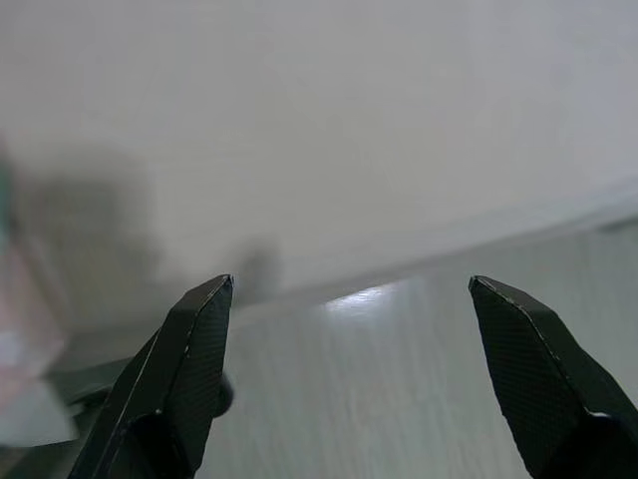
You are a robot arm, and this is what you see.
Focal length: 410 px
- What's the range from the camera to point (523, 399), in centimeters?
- about 8.0 centimetres
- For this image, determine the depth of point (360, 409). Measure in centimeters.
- about 75.7 centimetres
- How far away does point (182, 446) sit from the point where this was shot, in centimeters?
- about 6.9 centimetres
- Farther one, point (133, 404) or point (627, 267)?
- point (627, 267)
